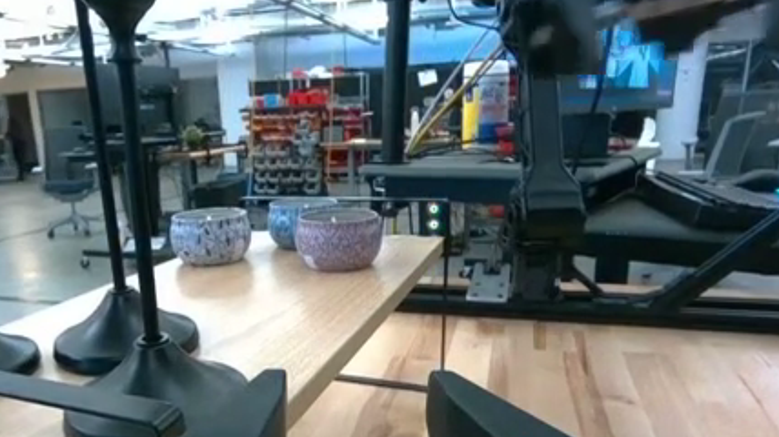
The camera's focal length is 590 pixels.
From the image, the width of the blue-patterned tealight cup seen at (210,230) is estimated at forty-six millimetres.
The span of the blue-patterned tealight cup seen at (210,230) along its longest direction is sixty-five millimetres.
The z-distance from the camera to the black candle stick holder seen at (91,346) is two hundred ninety-four millimetres.
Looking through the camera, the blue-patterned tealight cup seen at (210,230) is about four hundred seventy-one millimetres away.
